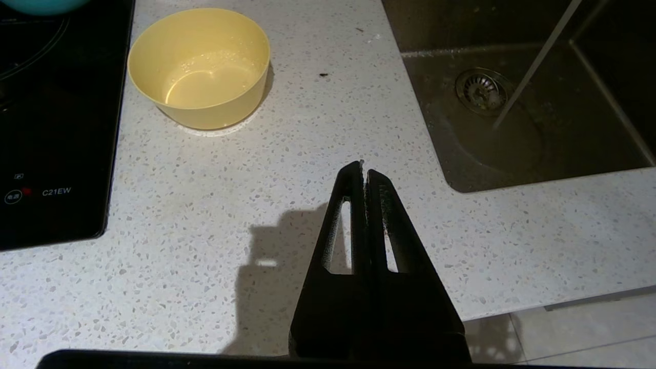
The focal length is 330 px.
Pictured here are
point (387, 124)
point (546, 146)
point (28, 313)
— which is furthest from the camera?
point (546, 146)

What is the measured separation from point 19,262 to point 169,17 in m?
0.25

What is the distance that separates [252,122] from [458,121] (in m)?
0.42

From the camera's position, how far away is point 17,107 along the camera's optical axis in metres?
0.31

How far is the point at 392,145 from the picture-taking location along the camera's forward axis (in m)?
0.33

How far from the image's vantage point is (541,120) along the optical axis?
2.008 ft

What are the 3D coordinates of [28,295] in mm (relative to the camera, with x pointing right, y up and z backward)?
(-225, -76, -249)

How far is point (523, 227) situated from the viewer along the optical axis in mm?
293

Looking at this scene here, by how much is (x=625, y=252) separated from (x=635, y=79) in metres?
0.49

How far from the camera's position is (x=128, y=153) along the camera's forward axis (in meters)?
0.30

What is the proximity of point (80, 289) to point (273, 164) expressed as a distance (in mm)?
178

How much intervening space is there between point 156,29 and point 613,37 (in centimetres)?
76.3

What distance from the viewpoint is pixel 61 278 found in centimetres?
25.4

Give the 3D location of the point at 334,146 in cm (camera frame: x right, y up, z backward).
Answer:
(0.3, 4.4, -31.7)

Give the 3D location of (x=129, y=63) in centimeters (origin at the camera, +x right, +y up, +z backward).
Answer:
(-17.3, 11.1, -28.5)

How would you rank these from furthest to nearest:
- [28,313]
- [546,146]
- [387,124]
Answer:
[546,146] > [387,124] > [28,313]

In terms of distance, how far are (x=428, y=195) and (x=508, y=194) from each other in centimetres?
7.3

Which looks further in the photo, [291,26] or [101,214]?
[291,26]

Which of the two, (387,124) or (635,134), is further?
(635,134)

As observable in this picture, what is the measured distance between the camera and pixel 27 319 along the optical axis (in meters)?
0.24

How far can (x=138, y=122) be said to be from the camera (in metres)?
0.32

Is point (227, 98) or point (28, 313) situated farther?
point (227, 98)

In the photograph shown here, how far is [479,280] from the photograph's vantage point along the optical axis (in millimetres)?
272
